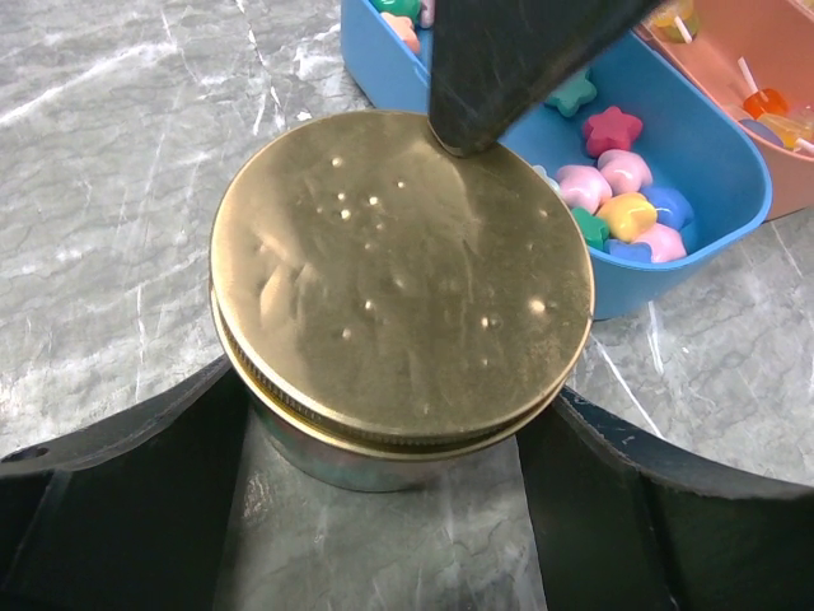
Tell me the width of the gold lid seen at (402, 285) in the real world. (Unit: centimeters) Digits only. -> 7.8
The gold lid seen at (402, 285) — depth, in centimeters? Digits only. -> 10.0
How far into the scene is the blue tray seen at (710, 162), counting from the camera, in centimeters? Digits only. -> 19.4
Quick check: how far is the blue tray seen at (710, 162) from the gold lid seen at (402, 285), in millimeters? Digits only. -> 162
